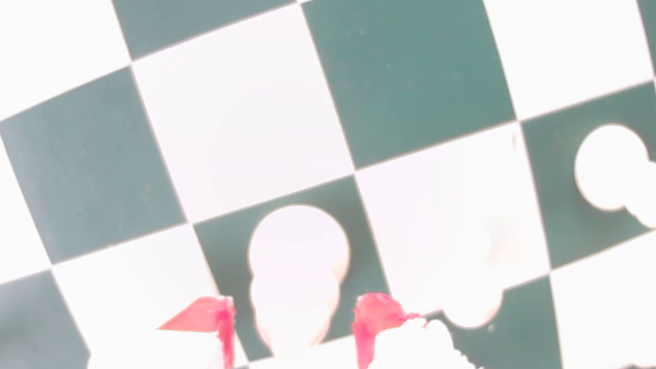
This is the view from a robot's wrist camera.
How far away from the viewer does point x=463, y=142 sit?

136 millimeters

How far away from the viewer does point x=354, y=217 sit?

140 millimeters

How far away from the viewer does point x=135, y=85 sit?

131 millimeters

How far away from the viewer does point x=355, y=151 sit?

136 millimeters

